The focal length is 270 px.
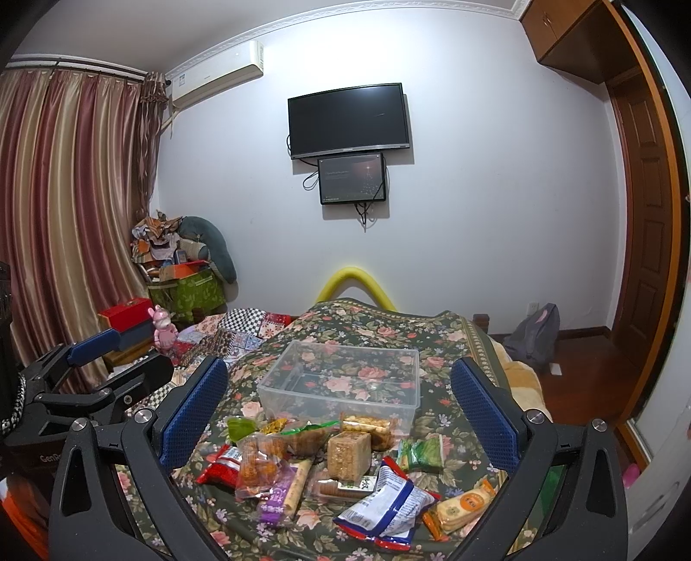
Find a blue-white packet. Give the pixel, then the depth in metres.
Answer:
(385, 509), 0.200 metres

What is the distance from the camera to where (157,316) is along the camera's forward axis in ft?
3.327

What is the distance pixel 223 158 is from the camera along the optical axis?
170.1cm

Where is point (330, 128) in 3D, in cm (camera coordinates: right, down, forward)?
(-4.3, -95.5, 141.6)

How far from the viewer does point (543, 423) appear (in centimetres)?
5.8

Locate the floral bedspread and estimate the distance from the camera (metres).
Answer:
(432, 337), 0.722 metres

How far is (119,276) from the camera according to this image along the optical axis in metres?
1.459

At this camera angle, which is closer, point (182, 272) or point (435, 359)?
point (435, 359)

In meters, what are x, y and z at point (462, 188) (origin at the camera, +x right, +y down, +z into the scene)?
(0.755, -0.588, 1.404)

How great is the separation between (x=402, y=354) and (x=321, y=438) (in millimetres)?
237

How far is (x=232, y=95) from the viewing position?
1543mm

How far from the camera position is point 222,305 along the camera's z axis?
78.15 inches

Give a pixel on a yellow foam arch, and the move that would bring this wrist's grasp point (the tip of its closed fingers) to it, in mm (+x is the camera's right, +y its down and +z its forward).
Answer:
[354,285], offset (113, -44, 1604)

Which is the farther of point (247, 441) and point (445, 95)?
point (445, 95)

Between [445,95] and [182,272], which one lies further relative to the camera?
[182,272]

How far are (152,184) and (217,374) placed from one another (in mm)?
2520

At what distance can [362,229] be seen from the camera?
64.11 inches

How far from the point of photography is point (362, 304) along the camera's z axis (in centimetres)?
96.2

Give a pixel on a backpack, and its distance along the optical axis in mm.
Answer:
(536, 332), 1210 mm

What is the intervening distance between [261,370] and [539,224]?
1762 mm

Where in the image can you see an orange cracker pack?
(464, 507)

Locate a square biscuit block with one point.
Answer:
(349,454)

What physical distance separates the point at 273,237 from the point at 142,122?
1.604 meters
